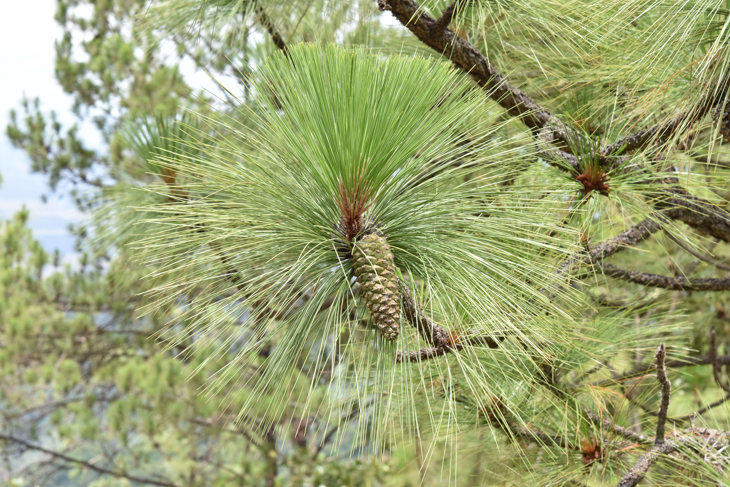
> What's the minimum gripper opening that fits around the green pine cone @ (378, 282)?
0.041m
> How long is it, the green pine cone @ (378, 282)?
0.115m
